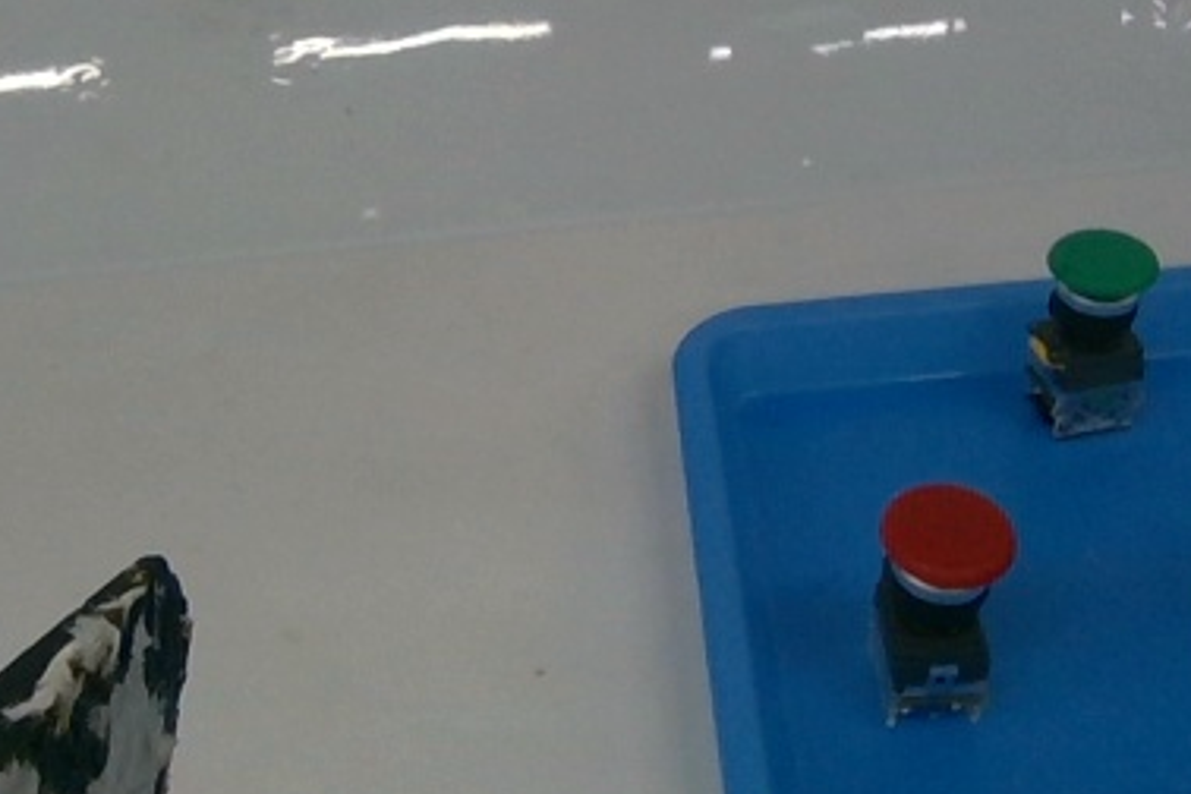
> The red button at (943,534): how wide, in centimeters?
Close to 3.6 centimeters.
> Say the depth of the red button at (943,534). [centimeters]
Its depth is about 36.2 centimeters.
